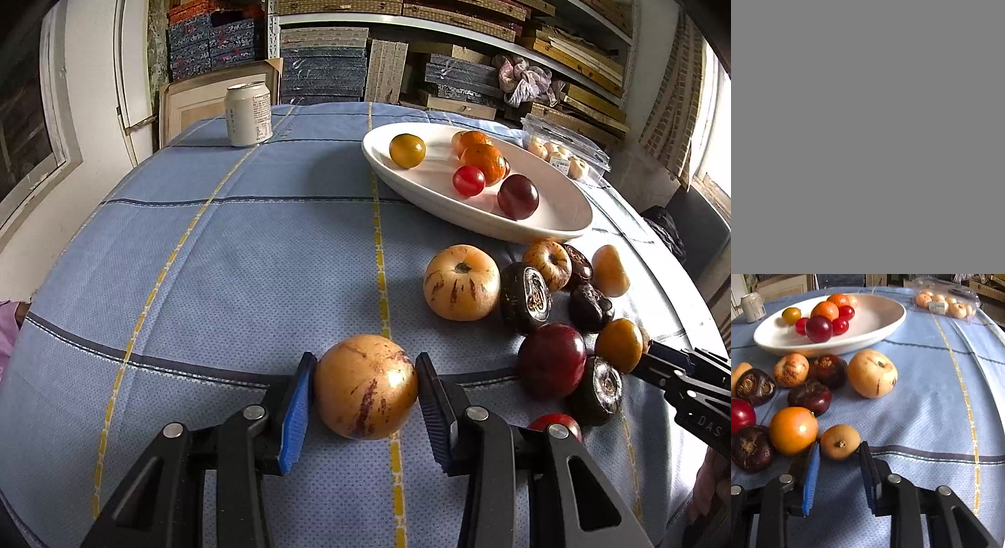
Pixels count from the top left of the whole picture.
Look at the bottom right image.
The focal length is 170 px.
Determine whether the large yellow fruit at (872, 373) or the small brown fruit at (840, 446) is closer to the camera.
The small brown fruit is nearer the lens.

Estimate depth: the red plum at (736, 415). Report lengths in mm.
Maybe 117 millimeters.

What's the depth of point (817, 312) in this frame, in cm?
About 22.4 centimeters.

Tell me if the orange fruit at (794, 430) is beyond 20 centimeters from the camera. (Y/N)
N

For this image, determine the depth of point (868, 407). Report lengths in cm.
I'd say 16.0 centimeters.

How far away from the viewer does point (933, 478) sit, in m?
Looks like 0.117 meters.

